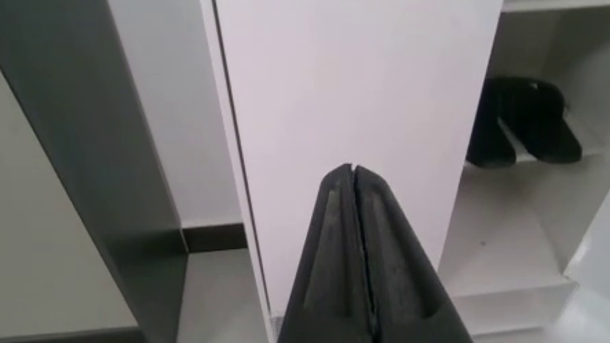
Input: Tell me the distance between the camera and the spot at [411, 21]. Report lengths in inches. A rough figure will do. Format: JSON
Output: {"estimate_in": 16}
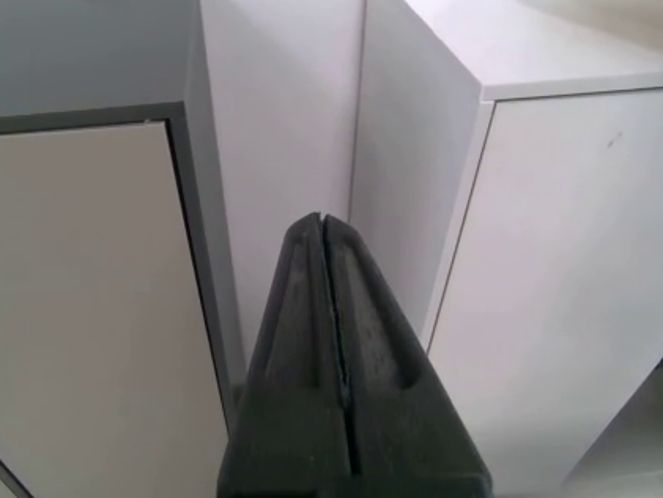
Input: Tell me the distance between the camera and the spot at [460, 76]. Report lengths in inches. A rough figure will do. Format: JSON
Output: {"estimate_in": 14}
